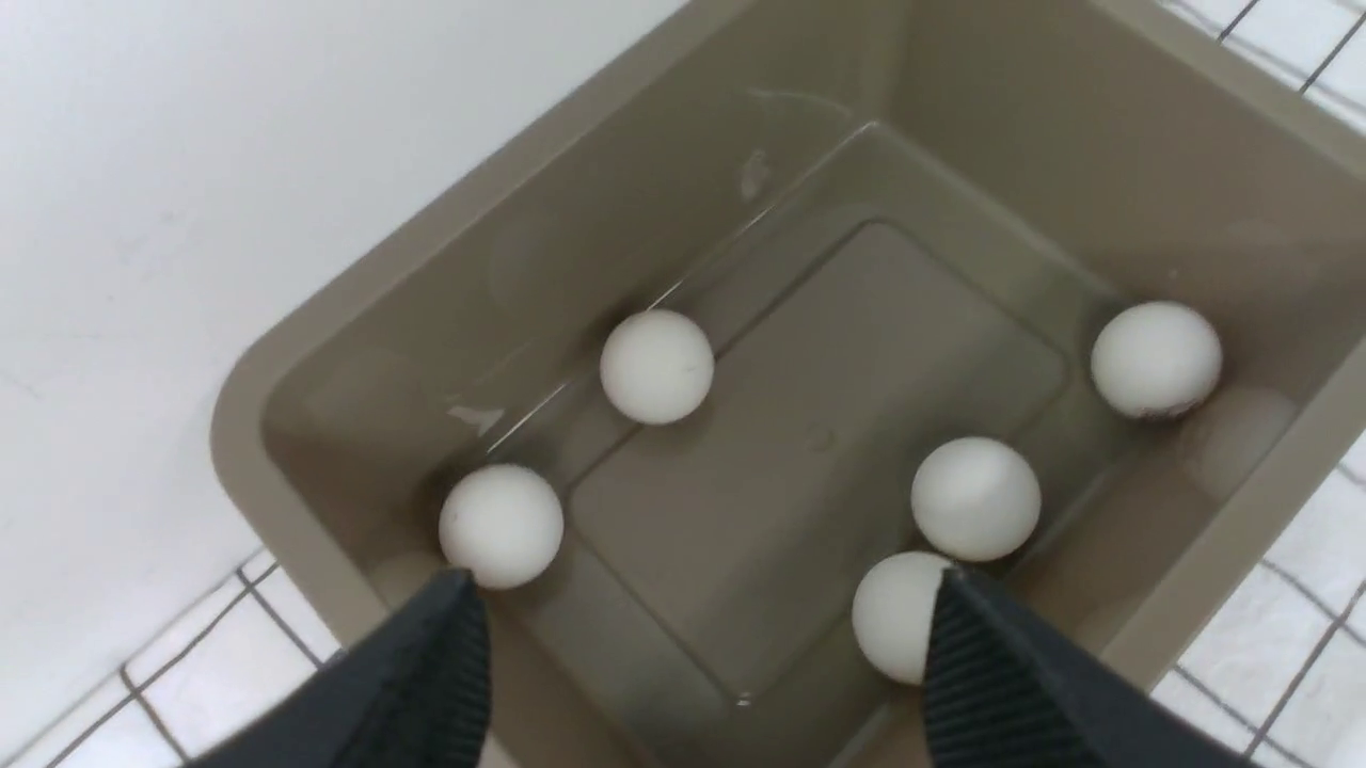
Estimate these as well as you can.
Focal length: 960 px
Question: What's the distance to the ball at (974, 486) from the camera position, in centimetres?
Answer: 29.9cm

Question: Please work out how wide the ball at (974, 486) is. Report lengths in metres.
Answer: 0.039m

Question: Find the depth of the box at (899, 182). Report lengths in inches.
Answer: 15.3in

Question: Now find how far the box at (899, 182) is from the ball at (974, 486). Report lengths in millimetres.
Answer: 145mm

